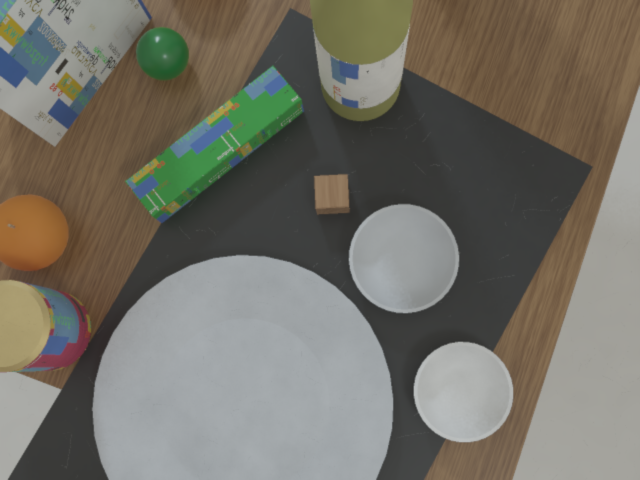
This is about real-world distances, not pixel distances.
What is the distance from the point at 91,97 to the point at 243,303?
0.828ft

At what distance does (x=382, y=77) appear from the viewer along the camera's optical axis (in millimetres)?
670

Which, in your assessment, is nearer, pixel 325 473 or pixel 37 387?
pixel 325 473

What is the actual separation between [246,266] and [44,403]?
3.188ft

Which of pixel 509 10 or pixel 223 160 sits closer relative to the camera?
pixel 223 160

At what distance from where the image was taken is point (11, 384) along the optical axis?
61.44 inches

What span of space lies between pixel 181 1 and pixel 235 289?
0.960 feet

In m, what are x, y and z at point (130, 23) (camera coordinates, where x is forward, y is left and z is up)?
(0.772, 0.180, 0.205)

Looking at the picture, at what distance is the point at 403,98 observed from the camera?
779 millimetres

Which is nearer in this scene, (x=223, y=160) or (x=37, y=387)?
(x=223, y=160)

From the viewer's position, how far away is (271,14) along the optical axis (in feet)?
2.620

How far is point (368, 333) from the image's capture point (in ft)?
2.393

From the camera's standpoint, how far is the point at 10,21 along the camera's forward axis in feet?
2.004

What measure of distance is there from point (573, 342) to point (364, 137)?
0.911 metres

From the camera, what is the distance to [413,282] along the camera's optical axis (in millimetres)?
749

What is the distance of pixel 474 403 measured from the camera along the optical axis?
731 mm

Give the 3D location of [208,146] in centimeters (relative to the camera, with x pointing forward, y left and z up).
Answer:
(74.2, 10.1, 8.5)

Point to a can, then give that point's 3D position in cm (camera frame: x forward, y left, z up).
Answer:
[40, 328], at (65.1, 22.3, -7.1)

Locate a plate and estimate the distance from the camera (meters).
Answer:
(243, 380), 0.743 meters
